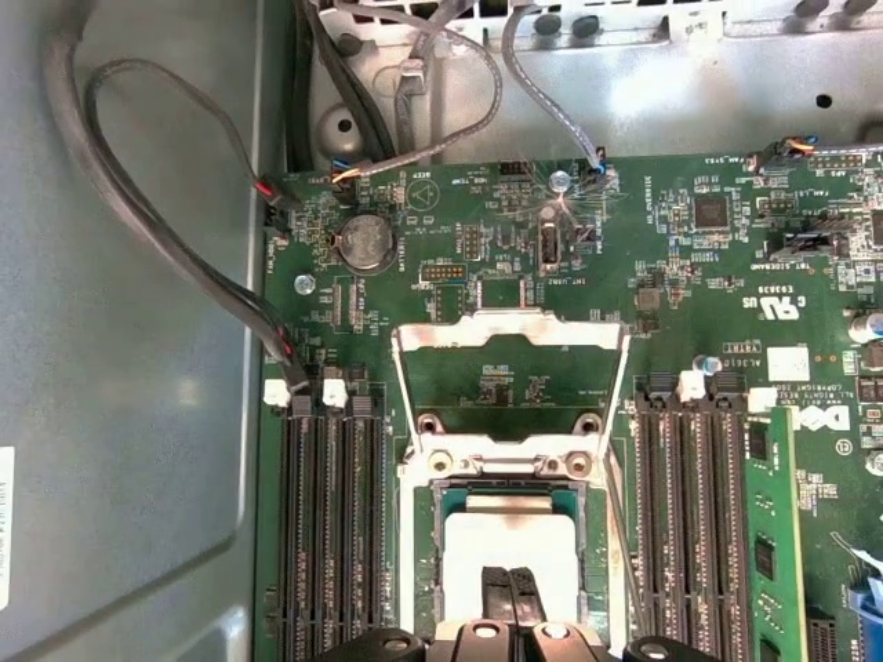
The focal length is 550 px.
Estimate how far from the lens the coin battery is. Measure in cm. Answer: About 19.8cm
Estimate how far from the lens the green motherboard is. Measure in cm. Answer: About 18.9cm
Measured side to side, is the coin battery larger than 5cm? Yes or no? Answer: No
